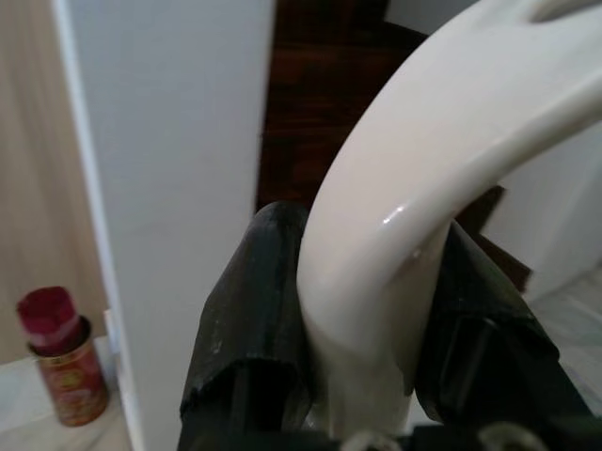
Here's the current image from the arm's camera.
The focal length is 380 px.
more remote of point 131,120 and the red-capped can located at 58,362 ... The red-capped can located at 58,362
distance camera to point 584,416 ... 6.4 cm
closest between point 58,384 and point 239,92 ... Point 239,92
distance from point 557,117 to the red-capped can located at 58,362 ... 92.7 cm
